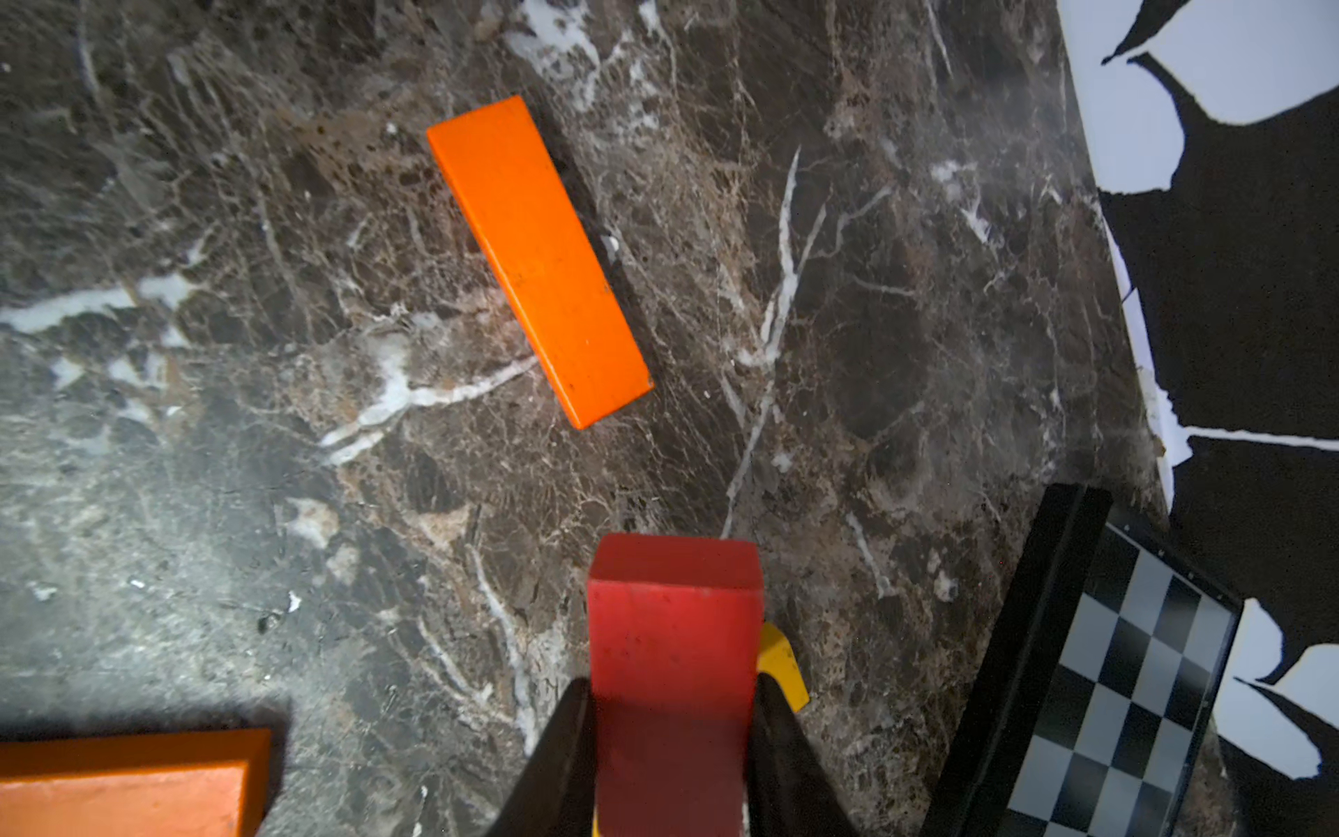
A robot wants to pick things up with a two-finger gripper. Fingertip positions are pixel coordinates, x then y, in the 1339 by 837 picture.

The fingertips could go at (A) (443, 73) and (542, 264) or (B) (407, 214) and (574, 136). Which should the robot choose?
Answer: B

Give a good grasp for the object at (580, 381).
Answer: [[472, 315], [615, 244]]

